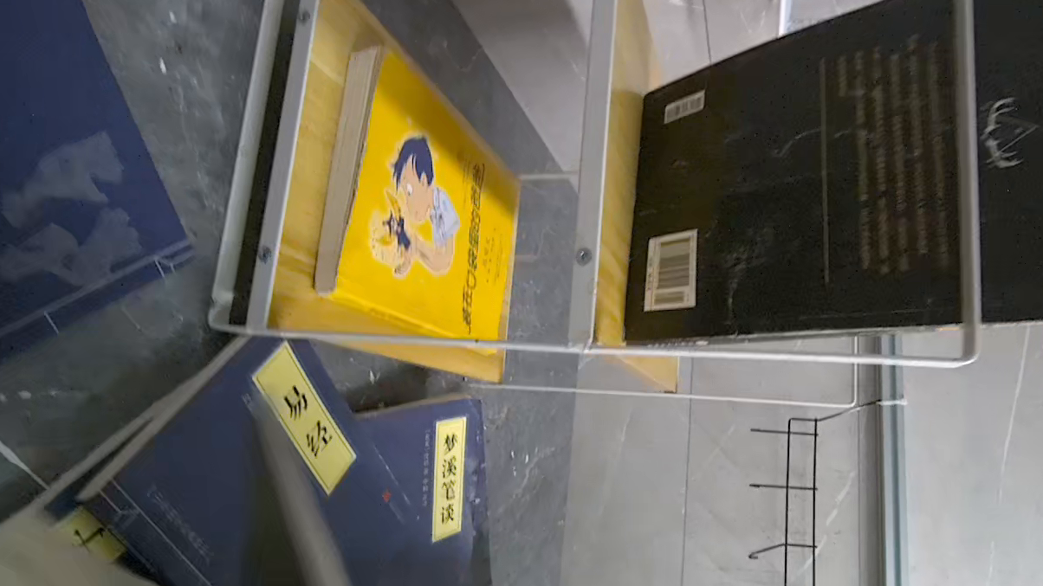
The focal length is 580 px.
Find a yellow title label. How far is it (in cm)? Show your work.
Location: (283, 382)
Opposite edges: (269, 359), (341, 478)
Span in pixels = sqrt((341 - 269)^2 + (478 - 359)^2) = 139 px
Actual span ≈ 8.7 cm
Depth = focal length * actual span / span in pixels = 580 * 8.7 / 139 = 36.3 cm
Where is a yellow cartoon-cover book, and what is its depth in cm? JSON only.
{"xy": [428, 241], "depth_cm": 41.1}
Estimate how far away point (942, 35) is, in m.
0.252
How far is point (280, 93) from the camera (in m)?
0.343
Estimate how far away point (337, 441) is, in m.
0.370
